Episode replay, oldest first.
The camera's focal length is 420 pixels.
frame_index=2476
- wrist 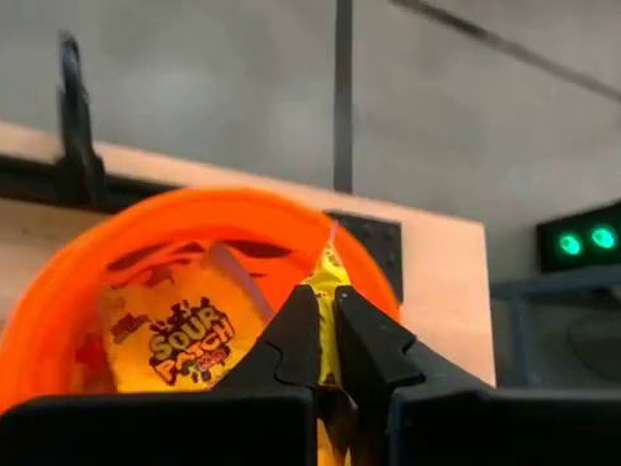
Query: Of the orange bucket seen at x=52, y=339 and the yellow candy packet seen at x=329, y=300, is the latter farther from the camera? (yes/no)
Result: no
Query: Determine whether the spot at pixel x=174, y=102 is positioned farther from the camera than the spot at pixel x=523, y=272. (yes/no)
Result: no
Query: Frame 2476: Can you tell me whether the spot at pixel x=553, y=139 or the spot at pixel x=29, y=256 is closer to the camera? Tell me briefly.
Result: The spot at pixel x=29, y=256 is nearer.
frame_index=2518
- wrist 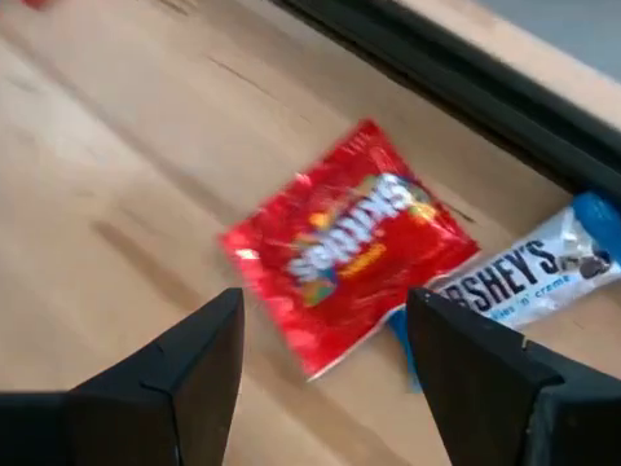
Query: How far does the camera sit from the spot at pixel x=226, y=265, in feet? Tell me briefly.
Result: I'd estimate 0.6 feet.
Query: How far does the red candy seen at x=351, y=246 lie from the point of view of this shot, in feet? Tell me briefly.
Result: Somewhere near 0.6 feet.
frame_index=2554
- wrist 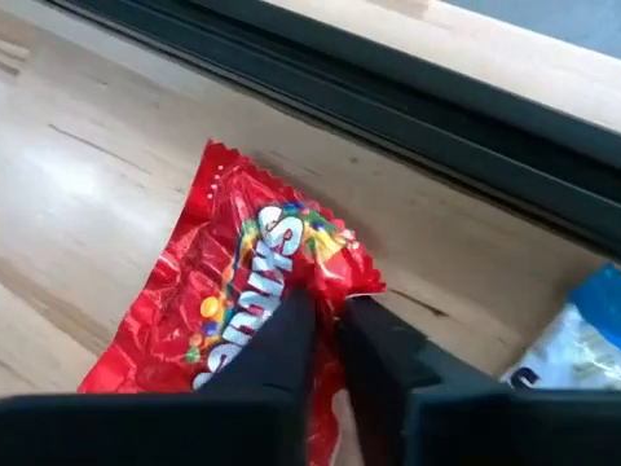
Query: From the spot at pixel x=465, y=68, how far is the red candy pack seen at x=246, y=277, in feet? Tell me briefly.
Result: Straight line: 0.2 feet.
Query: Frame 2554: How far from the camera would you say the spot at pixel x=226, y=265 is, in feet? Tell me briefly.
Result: I'd say 0.3 feet.
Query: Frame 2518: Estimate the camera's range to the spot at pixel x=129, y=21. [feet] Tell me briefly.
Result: It's about 0.7 feet away.
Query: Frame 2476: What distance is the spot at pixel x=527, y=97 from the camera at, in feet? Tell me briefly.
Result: Estimated at 6.8 feet.
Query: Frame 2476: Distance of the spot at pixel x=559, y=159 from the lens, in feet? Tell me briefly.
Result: Estimated at 6.8 feet.
